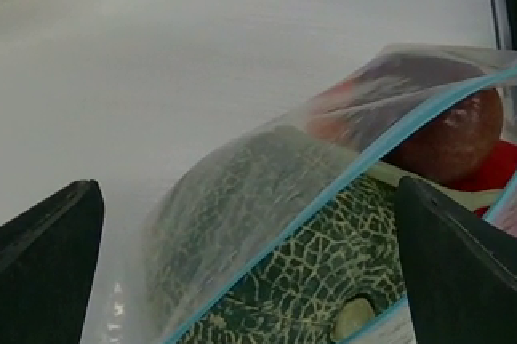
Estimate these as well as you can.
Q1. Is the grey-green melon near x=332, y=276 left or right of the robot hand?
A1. Right, that's it.

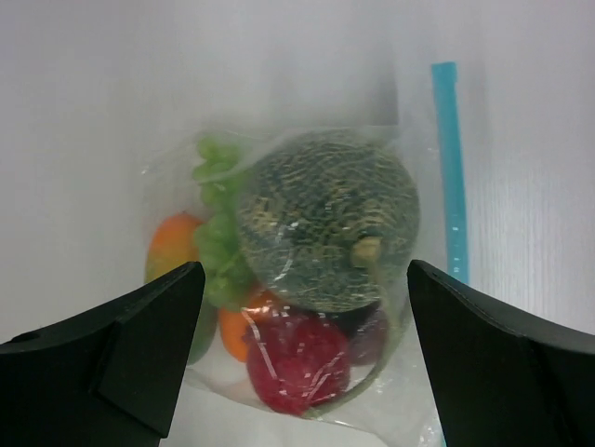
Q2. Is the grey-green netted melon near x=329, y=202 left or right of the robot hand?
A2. Right, that's it.

